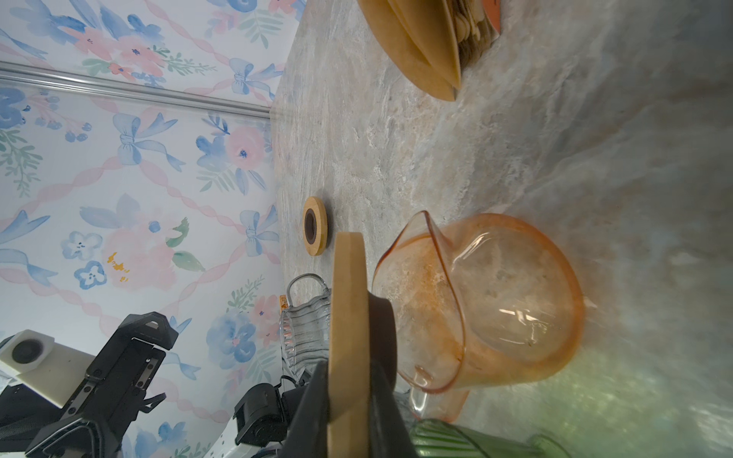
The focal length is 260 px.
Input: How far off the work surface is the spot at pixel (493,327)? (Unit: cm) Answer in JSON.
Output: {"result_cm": 0.0}
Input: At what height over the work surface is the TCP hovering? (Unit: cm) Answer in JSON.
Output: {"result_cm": 14.2}
